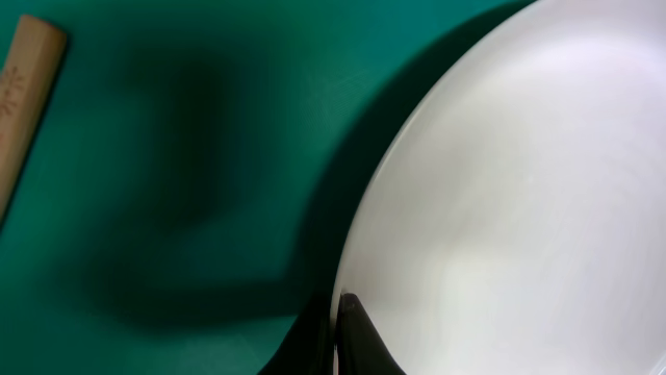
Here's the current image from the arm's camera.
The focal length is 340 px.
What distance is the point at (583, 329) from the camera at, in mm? 139 millimetres
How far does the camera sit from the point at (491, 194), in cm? 11.1 centimetres
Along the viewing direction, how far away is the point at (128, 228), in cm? 8.6 centimetres
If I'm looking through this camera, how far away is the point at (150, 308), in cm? 9.1 centimetres
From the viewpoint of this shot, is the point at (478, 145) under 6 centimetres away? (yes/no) no
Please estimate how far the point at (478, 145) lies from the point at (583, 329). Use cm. 9.8 centimetres
